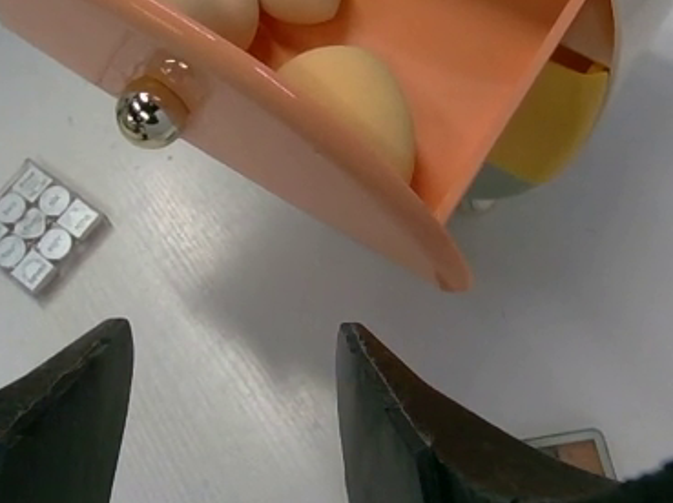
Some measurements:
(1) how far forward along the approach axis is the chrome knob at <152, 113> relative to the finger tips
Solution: 9.3cm.
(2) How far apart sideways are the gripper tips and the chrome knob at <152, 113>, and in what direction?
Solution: Probably 2.8cm to the left.
